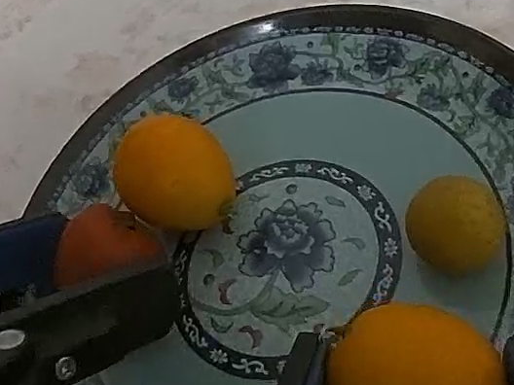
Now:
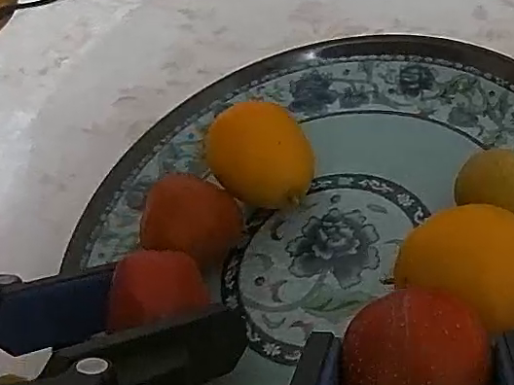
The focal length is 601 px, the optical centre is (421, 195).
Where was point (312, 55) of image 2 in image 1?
[272, 26]
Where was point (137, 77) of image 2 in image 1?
[97, 43]
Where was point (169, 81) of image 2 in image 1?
[129, 48]
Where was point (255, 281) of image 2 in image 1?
[204, 279]
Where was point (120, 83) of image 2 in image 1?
[79, 49]
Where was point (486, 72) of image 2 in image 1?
[460, 50]
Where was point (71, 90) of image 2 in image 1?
[31, 57]
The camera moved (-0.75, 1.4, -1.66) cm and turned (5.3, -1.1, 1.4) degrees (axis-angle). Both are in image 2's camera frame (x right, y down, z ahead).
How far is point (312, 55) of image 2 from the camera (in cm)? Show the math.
In image 1: (272, 26)
Lens distortion: too large to triangulate
Depth: about 21.9 cm
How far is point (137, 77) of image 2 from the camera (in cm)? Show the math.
In image 1: (97, 43)
Lens distortion: too large to triangulate
Depth: about 26.7 cm
